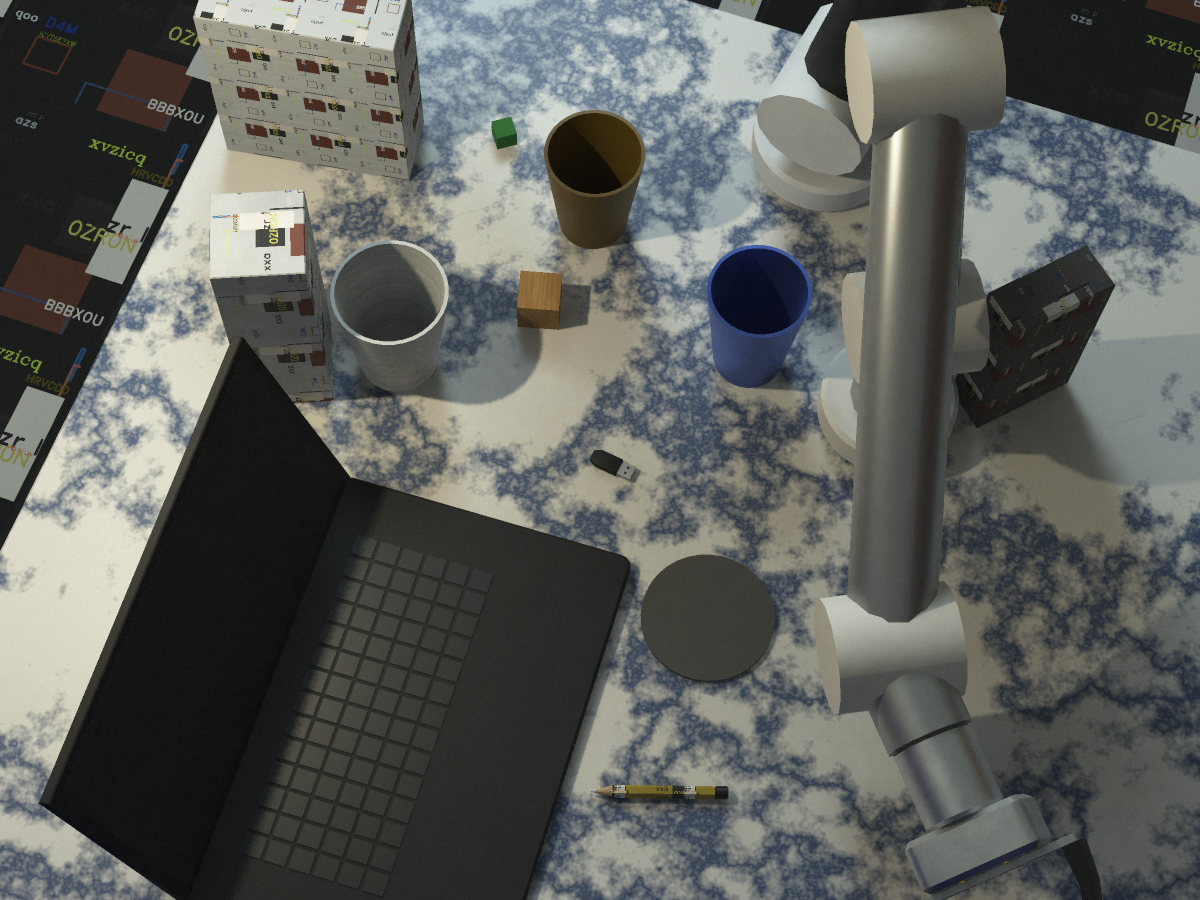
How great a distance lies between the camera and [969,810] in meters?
1.510

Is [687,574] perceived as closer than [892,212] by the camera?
No

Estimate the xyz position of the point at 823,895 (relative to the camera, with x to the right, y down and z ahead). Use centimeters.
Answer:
(16.5, 32.9, 162.3)

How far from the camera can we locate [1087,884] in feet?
4.873

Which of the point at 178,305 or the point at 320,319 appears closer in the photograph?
the point at 320,319

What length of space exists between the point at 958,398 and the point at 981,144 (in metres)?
0.262

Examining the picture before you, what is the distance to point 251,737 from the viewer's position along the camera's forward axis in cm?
165.2

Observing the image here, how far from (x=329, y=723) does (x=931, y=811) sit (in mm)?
457

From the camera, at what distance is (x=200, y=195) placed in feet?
6.084

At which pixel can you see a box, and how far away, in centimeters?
(273, 287), 159.7 centimeters

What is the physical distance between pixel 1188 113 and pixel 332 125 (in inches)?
57.68

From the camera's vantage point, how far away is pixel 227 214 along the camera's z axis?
160.0cm

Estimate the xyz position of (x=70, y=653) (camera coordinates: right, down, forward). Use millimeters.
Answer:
(-407, 156, 1688)

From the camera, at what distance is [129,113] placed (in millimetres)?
2842

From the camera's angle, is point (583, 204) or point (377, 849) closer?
point (377, 849)

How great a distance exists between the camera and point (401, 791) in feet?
5.368

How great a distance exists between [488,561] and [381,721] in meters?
0.152

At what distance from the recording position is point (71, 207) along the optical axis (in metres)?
2.784
